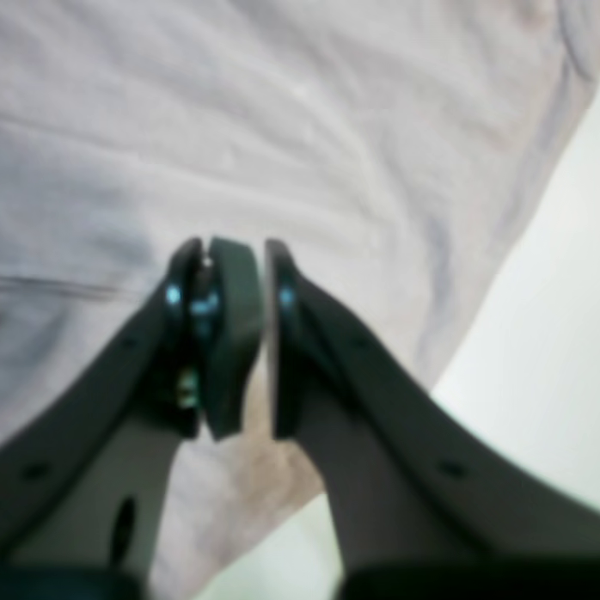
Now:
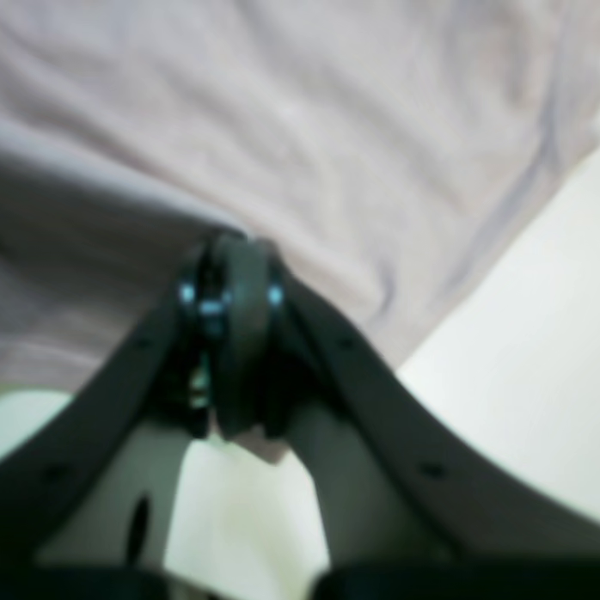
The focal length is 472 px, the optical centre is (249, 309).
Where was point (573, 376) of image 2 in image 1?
[546, 357]
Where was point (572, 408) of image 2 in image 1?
[551, 391]
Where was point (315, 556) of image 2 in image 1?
out of view
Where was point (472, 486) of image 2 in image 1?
on the gripper
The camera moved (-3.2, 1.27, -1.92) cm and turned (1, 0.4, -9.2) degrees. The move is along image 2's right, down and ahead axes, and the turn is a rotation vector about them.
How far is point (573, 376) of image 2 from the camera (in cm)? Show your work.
Same point in image 1: (546, 357)
Lens distortion: small
Without the rotation = (546, 357) rotated by (-1, -0.4, 9.2) degrees = (530, 412)
Disparity in x = 530 - 573 = -43 px
Pixels from centre = 530 - 249 = 281 px
Depth = (focal length * move right - pixels from centre * move ahead) / disparity = (472 * (-3.2) - 281 * (-1.92)) / (-43) = (-1510.4 - (-539.52)) / (-43) = -970.88 / (-43) = 22.6 cm
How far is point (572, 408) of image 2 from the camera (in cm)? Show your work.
Same point in image 1: (551, 391)
Lens distortion: small
Without the rotation = (551, 391) rotated by (-1, -0.4, 9.2) degrees = (530, 446)
Disparity in x = 530 - 572 = -42 px
Pixels from centre = 530 - 249 = 281 px
Depth = (focal length * move right - pixels from centre * move ahead) / disparity = (472 * (-3.2) - 281 * (-1.92)) / (-42) = (-1510.4 - (-539.52)) / (-42) = -970.88 / (-42) = 23.1 cm
